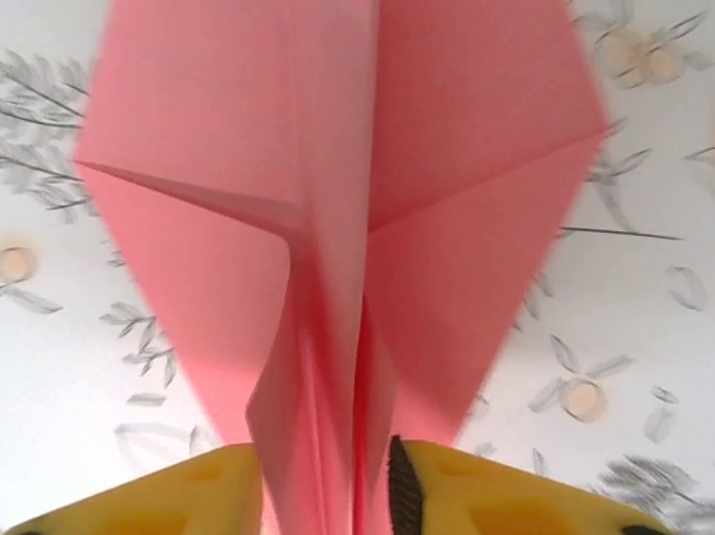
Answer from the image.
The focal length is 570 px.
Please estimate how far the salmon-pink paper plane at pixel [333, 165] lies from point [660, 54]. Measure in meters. 0.076 meters
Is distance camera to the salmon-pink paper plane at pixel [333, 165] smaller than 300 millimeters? Yes
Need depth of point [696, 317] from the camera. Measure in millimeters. 132 millimeters
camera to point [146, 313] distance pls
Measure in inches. 4.9 inches
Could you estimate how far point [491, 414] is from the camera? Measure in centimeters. 13.2 centimeters
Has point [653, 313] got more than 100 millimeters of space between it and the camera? Yes
